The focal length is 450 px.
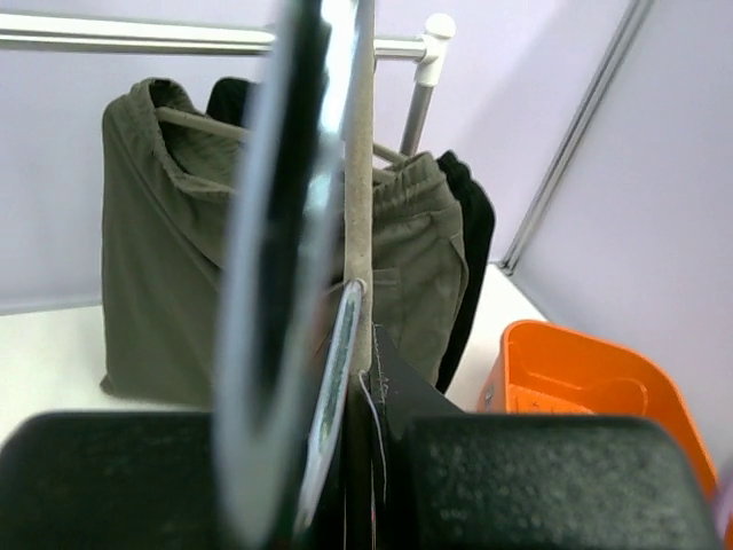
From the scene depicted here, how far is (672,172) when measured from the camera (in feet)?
2.67

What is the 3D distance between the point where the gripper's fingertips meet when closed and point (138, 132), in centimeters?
33.6

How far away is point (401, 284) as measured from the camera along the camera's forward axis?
40.4cm

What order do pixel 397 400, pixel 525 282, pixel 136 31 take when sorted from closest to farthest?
pixel 397 400
pixel 136 31
pixel 525 282

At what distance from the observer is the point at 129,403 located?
25.07 inches

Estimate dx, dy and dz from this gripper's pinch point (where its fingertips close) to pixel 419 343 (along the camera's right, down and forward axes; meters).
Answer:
(0.053, 0.044, 0.292)

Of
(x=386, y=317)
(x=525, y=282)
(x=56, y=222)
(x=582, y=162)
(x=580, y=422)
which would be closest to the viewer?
(x=580, y=422)

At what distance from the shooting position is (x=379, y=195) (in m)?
0.36

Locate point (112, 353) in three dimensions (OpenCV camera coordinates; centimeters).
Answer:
(-32.6, 9.5, 56.5)

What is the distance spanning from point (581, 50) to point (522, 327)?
0.56m

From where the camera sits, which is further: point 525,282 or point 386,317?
point 525,282

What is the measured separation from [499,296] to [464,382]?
12.33 inches

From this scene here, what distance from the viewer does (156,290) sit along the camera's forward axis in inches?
19.56

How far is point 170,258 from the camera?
46.2cm

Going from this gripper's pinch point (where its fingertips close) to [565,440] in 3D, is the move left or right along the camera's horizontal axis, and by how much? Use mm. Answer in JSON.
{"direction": "right", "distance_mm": 16}

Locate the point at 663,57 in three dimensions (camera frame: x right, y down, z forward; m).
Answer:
(0.541, -0.405, 0.809)

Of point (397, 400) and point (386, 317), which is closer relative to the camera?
point (397, 400)

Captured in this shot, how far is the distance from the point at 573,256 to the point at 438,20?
0.74m

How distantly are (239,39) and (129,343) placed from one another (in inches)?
15.43

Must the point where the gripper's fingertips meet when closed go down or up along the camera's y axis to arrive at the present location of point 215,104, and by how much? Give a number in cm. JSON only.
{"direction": "up", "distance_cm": 19.5}

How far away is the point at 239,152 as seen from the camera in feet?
1.32

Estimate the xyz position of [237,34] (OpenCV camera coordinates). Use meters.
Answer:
(-0.099, -0.184, 0.334)

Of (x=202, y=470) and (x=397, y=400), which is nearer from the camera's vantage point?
(x=202, y=470)

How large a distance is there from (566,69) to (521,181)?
248mm

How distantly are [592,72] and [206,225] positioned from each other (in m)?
0.86

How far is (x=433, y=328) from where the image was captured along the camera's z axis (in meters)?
0.43

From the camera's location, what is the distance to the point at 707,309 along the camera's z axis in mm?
782
